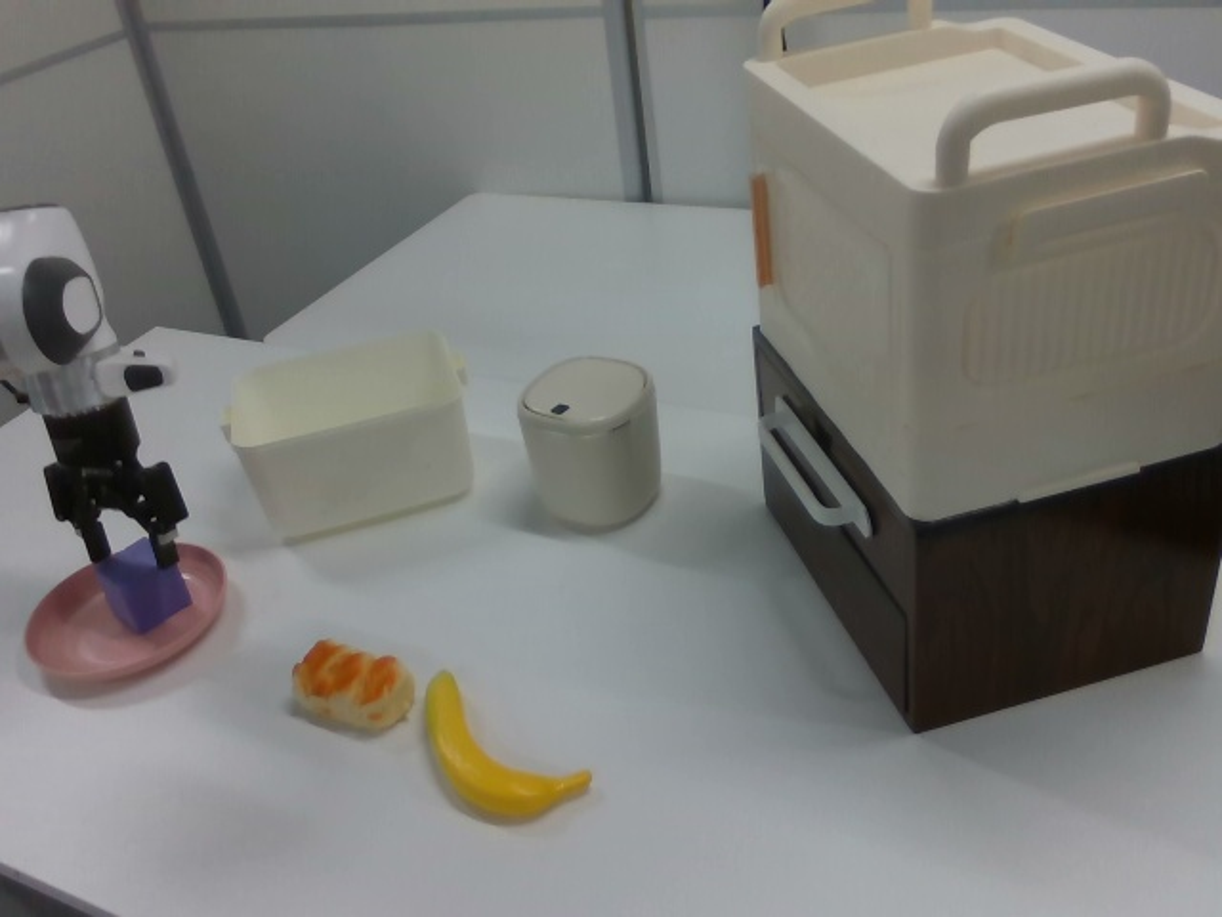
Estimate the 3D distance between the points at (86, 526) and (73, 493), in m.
0.035
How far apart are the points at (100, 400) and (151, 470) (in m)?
0.078
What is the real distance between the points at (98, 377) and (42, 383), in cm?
4.6
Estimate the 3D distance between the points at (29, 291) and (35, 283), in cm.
0.9
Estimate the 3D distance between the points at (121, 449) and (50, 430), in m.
0.063
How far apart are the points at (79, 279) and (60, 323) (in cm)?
5.3
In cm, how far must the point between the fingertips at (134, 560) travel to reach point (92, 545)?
4.7
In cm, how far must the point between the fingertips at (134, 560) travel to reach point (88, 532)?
5.4
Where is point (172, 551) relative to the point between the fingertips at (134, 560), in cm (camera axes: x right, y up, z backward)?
4.8, 1.2, 2.7
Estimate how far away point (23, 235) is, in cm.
97.4
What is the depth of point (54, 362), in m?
0.955
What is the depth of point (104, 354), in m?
1.051
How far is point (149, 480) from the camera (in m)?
1.072
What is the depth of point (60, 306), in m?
0.942
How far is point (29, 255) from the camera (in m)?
0.955
